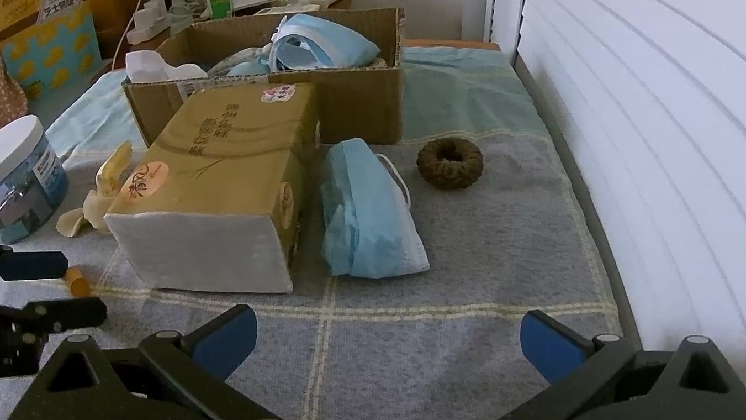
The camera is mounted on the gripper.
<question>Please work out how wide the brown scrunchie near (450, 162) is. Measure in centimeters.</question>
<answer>4.1 centimeters</answer>
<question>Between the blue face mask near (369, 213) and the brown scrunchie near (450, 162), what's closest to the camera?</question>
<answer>the blue face mask</answer>
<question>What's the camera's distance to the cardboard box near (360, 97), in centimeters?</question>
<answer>27.8 centimeters</answer>
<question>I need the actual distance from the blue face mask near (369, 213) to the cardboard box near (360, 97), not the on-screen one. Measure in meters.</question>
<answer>0.104 meters</answer>
